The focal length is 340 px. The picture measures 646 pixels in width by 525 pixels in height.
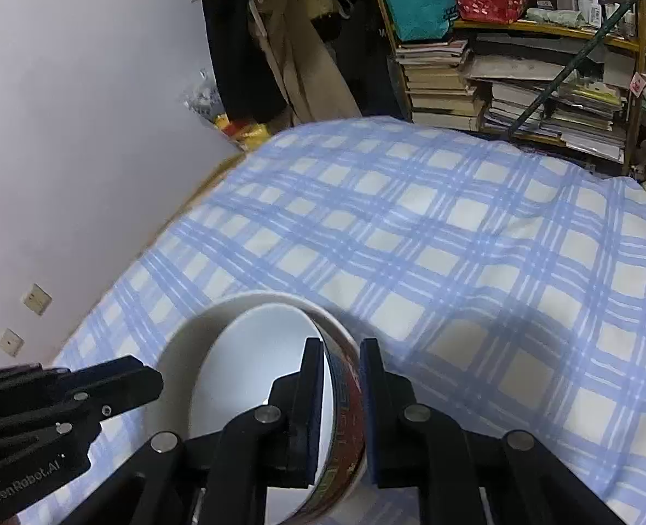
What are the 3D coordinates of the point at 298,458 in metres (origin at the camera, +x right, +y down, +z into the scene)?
(-0.006, 0.045, 0.068)

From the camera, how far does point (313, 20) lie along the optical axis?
0.78 m

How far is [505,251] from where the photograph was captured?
216 millimetres

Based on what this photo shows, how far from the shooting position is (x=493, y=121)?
792mm

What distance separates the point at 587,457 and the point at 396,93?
3.307 ft

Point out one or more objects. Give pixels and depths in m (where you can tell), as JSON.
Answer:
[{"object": "cloth", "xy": [478, 249], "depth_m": 0.230}, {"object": "white bowl", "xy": [253, 402]}]

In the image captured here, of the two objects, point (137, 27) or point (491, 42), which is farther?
point (137, 27)

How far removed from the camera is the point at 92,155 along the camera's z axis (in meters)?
0.85

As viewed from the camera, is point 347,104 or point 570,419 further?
point 347,104

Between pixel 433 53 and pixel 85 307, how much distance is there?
4.460 feet

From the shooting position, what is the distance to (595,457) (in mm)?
115

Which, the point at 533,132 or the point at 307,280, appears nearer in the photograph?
the point at 307,280

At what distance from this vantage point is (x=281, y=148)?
45.3cm

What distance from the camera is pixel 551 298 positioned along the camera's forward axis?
180 millimetres

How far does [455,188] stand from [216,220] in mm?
252

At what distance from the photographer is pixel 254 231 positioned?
0.33 metres

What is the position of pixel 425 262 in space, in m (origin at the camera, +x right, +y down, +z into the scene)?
(0.075, 0.000, 0.241)

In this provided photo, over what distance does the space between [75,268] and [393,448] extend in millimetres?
1212
